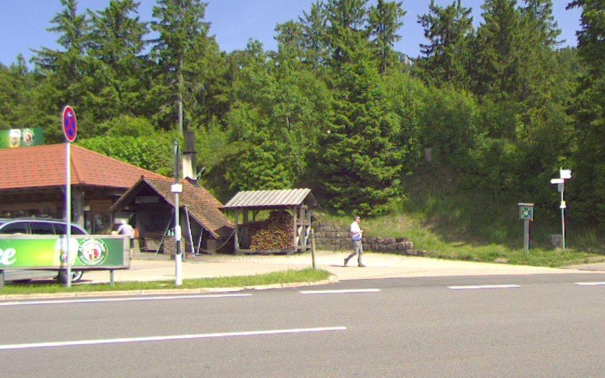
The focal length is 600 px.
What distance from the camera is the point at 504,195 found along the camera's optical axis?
27.6 meters

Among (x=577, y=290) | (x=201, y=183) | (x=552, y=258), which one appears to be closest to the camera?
(x=577, y=290)

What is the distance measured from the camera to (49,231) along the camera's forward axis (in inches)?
440

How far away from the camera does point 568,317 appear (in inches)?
297

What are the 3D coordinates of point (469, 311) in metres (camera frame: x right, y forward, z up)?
(2.31, 8.04, -1.61)

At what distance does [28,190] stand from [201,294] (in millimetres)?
24820

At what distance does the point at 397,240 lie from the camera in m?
26.6

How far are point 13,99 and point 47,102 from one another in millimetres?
11979

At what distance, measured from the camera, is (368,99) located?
3017cm

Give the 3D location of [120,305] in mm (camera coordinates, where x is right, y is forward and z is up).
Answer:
(-2599, 8958, -1619)

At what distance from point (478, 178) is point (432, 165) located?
2.46 meters

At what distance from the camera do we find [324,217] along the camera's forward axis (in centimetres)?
2946

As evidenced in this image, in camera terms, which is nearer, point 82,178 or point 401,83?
point 82,178

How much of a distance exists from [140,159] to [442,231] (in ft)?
78.5

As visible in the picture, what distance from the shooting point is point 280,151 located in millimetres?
32344

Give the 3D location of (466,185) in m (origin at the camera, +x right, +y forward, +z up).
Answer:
(7.98, 28.49, 0.14)

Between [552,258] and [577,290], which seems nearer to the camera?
[577,290]

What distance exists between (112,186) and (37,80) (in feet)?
185

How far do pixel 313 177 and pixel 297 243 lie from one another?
4.96 m

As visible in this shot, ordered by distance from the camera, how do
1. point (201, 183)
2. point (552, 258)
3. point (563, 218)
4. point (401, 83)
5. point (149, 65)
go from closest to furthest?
point (552, 258) < point (563, 218) < point (401, 83) < point (201, 183) < point (149, 65)

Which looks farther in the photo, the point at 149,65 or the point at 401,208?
the point at 149,65

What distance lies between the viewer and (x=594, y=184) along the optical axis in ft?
74.5

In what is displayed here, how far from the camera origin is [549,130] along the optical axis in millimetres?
28505
